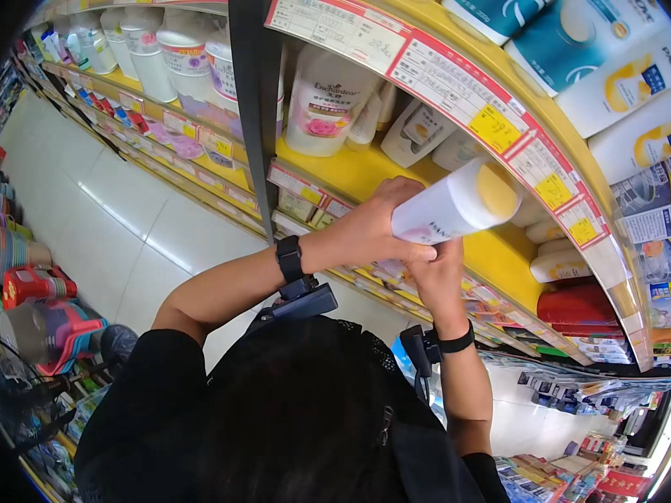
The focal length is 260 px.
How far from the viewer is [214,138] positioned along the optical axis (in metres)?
0.336

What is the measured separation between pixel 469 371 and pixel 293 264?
27.0 cm

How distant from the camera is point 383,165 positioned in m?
0.374

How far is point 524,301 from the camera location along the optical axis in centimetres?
41.6

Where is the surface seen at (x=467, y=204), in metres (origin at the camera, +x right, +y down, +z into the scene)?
(0.095, -0.034, 0.167)

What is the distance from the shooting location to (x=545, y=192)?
0.135 meters

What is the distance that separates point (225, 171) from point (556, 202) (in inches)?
24.15

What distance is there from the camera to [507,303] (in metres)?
0.412

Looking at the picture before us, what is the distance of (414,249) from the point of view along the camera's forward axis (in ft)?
0.854

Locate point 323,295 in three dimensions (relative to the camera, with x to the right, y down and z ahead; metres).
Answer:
(-0.012, 0.046, 0.268)

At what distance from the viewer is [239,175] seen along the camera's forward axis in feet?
1.810

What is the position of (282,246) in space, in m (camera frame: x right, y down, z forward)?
(-0.057, -0.006, 0.275)

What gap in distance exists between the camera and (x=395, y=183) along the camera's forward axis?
0.929ft

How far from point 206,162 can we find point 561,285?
894 mm

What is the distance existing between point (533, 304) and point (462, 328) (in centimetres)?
30.0

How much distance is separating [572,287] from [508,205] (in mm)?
471

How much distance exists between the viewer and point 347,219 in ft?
0.894
